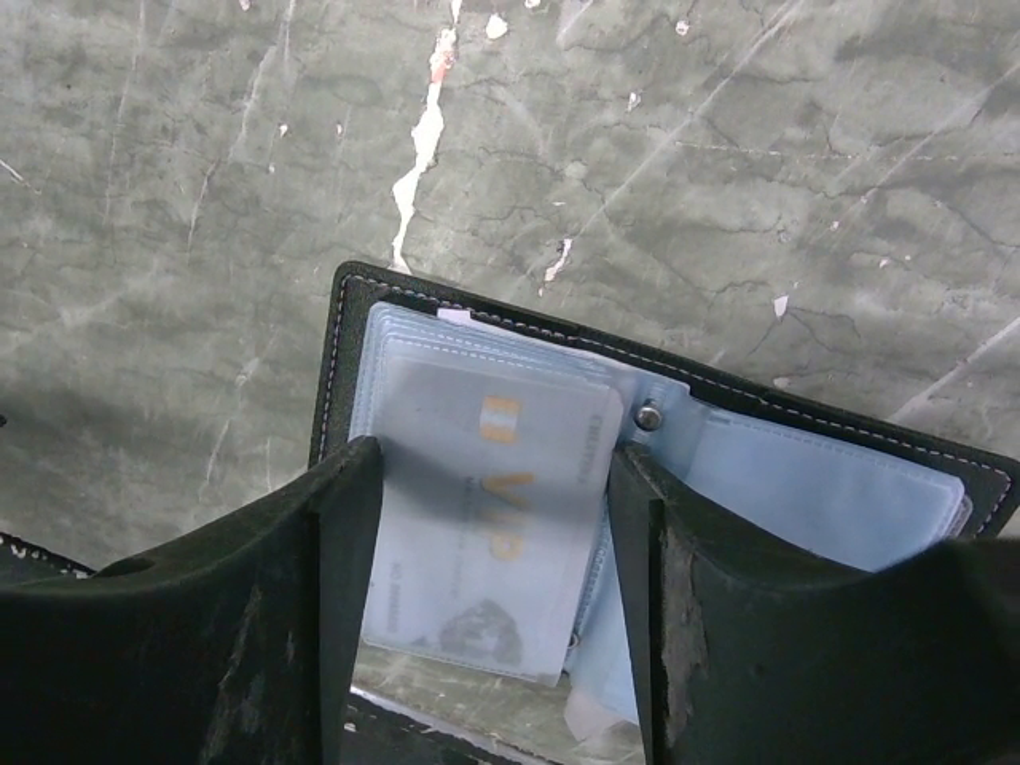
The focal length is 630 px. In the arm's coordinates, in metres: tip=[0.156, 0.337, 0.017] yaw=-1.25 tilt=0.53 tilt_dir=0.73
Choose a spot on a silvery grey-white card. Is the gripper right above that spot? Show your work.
Silvery grey-white card: pixel (478, 534)
Spot straight below the gripper: (508, 448)
Offset right in the picture ≈ -0.007 m
Offset up in the picture ≈ -0.023 m
Picture right, in the arm's axes = (cos(yaw), sin(yaw)) = (cos(-1.25), sin(-1.25)) = (0.315, -0.949)
Picture up, in the arm's axes = (-sin(yaw), cos(yaw)) = (0.949, 0.315)
Move = offset right * picture right + offset up * picture up = -0.007 * (0.315, -0.949) + (-0.023) * (0.949, 0.315) = (-0.024, -0.001) m
Target = tip + move = (0.156, 0.337) + (-0.024, -0.001) = (0.132, 0.336) m
Length of the move = sqrt((-0.024)^2 + (-0.001)^2) = 0.024 m
Lined up (within 0.02 m)? 0.024 >= 0.02, so no
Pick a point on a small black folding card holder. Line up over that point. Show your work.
Small black folding card holder: pixel (829, 486)
Spot straight below the gripper: (508, 448)
Offset right in the picture ≈ 0.071 m
Offset up in the picture ≈ 0.001 m
Picture right, in the arm's axes = (cos(yaw), sin(yaw)) = (cos(-1.25), sin(-1.25)) = (0.315, -0.949)
Picture up, in the arm's axes = (-sin(yaw), cos(yaw)) = (0.949, 0.315)
Move = offset right * picture right + offset up * picture up = 0.071 * (0.315, -0.949) + 0.001 * (0.949, 0.315) = (0.023, -0.067) m
Target = tip + move = (0.156, 0.337) + (0.023, -0.067) = (0.179, 0.270) m
Length of the move = sqrt(0.023^2 + (-0.067)^2) = 0.071 m
Lined up to begin with (within 0.02 m)? 0.071 >= 0.02, so no
